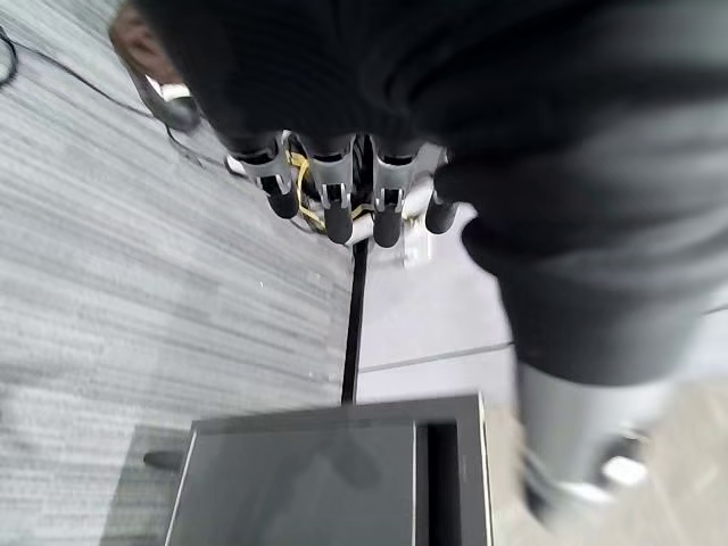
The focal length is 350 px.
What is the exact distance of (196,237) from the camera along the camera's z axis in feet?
2.532

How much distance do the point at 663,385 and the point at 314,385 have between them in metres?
0.892

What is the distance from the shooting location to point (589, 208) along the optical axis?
5.7cm

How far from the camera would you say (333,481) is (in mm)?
281

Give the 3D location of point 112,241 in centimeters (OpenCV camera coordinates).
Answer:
(-47.5, -9.7, 65.1)

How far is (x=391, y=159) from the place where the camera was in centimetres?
12.5

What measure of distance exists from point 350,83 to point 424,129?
17 mm

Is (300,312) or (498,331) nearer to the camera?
(498,331)

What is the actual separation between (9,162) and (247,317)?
47.4 cm

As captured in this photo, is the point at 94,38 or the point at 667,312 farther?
the point at 94,38

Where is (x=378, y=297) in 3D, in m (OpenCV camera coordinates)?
(0.017, 0.009, 1.014)

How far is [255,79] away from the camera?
70 millimetres

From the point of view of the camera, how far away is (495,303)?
775mm

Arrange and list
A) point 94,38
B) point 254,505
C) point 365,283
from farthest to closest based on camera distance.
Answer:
point 365,283
point 94,38
point 254,505

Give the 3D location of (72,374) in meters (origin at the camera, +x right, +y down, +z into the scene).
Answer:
(-0.474, 0.127, 0.563)

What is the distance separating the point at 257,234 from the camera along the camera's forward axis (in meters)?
0.891

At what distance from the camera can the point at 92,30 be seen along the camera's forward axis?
69.8 cm

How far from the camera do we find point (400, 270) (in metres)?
0.994

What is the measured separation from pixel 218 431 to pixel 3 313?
0.397 meters

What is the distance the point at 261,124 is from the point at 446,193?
0.046 meters

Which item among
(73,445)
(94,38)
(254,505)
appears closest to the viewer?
(254,505)

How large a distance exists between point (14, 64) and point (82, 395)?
0.575 metres

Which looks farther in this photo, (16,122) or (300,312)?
(300,312)
